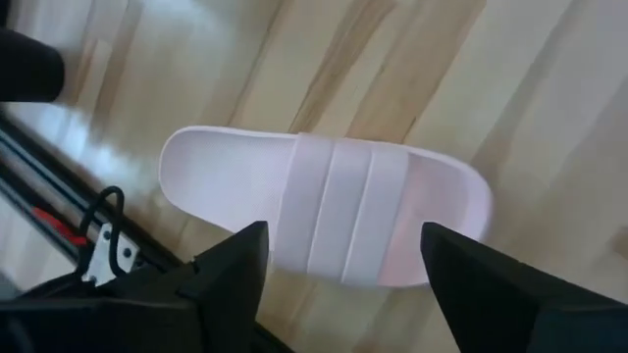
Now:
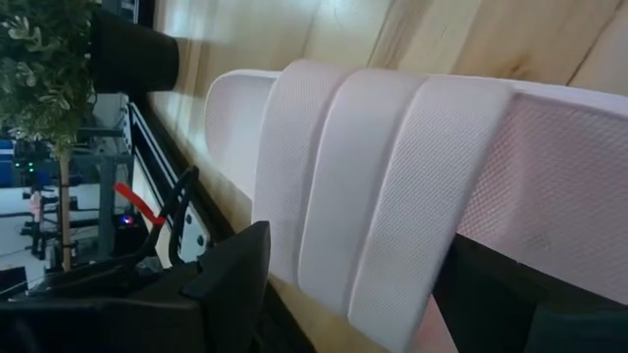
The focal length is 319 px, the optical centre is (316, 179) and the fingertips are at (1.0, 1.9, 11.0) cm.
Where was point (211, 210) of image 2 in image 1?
[129, 225]
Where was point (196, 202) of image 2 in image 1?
[112, 218]
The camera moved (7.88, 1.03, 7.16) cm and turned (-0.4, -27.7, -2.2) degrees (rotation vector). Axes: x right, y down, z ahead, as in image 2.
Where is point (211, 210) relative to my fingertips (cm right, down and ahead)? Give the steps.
Same point in image 1: (129, 225)
Lens distortion: small
Without the rotation = (129, 225) rotated by (0.4, 27.7, 2.2) degrees = (300, 213)
Parallax in x = 300 - 211 = 89 px
Pixels from centre = 300 - 316 = -16 px
Depth = (focal length * move right - pixels from centre * move ahead) / parallax = (319 * 7.88 - (-16) * 7.16) / 89 = (2513.72 - (-114.56)) / 89 = 2628.28 / 89 = 29.5 cm
Right of the camera = (x - centre x) * depth / focal length = (211 - 316) * 29.5 / 319 = -9.7 cm
Down from the camera = (y - centre y) * depth / focal length = (210 - 179) * 29.5 / 319 = 2.9 cm
Offset = (right, down, depth) - fingertips = (-9.7, 2.9, 29.5) - (1.0, 1.9, 11.0) = (-10.7, 1.0, 18.5) cm
Between the fingers? no
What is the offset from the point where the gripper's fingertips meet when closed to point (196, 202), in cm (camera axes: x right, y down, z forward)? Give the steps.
Same point in image 1: (112, 218)
Lens distortion: small
Without the rotation = (112, 218) rotated by (0.4, 27.7, 2.2) degrees = (288, 206)
Parallax in x = 288 - 196 = 92 px
Pixels from centre = 288 - 316 = -28 px
Depth = (focal length * move right - pixels from centre * move ahead) / parallax = (319 * 7.88 - (-28) * 7.16) / 92 = (2513.72 - (-200.48)) / 92 = 2714.2 / 92 = 29.5 cm
Right of the camera = (x - centre x) * depth / focal length = (196 - 316) * 29.5 / 319 = -11.1 cm
Down from the camera = (y - centre y) * depth / focal length = (202 - 179) * 29.5 / 319 = 2.1 cm
Offset = (right, down, depth) - fingertips = (-11.1, 2.1, 29.5) - (1.0, 1.9, 11.0) = (-12.1, 0.2, 18.5) cm
Between the fingers? no
